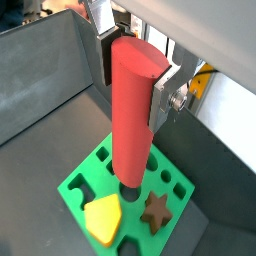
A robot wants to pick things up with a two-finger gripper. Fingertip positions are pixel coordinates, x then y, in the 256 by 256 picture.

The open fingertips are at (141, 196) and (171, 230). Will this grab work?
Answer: Yes

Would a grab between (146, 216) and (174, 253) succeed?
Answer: No

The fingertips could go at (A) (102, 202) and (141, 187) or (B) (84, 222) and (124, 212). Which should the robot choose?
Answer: B

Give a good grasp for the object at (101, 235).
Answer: [[83, 233], [126, 215]]

